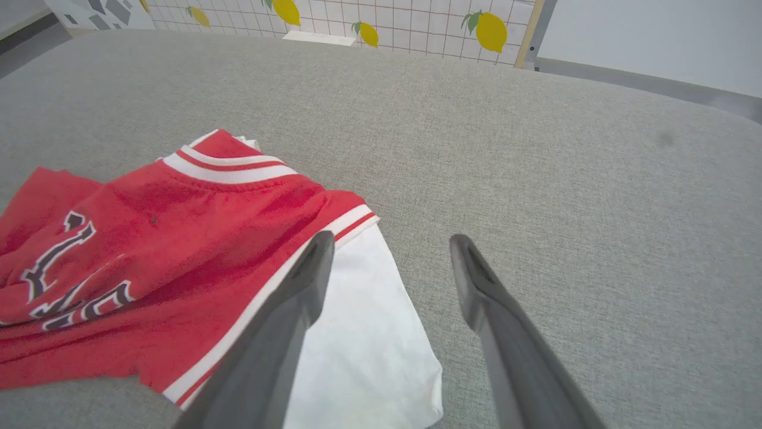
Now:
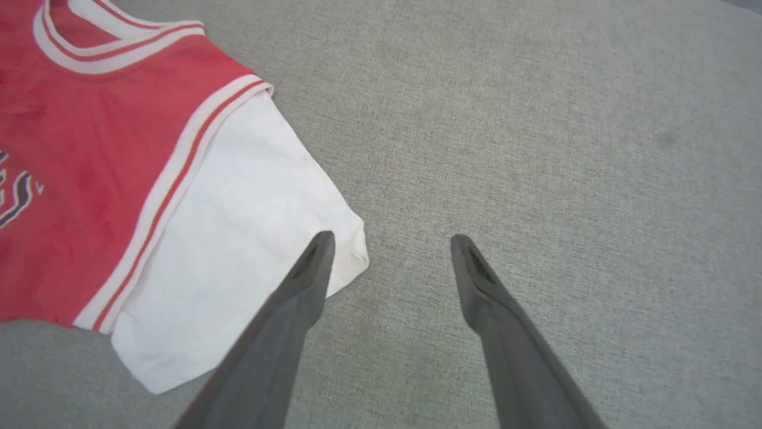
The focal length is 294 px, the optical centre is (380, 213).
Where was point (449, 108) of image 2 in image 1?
[476, 196]
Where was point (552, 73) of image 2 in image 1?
[556, 167]
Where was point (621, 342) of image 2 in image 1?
[655, 398]
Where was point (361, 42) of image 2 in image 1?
[401, 147]
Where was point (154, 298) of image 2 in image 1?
hidden
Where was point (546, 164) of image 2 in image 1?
[562, 239]
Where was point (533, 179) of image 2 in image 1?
[554, 252]
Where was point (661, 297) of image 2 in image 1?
[684, 355]
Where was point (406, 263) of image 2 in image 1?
[453, 326]
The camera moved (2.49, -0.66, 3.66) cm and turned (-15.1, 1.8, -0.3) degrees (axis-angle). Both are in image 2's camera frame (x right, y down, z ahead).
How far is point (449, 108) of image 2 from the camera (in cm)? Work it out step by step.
In image 1: (476, 196)
Lens distortion: small
Corrected for the turn = (476, 196) rotated by (15.1, -1.8, 0.3) degrees = (471, 116)
Shift in x = 471 - 449 = 22 px
Pixels from centre = 471 - 380 = 91 px
Depth = (focal length * move right - pixels from centre * move ahead) / shift = (294 * 2.49 - 91 * 3.66) / 22 = (732.06 - 333.06) / 22 = 399 / 22 = 18.1 cm
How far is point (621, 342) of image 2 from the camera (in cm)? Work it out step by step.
In image 1: (655, 398)
Lens distortion: too large to triangulate
Depth: about 15.1 cm
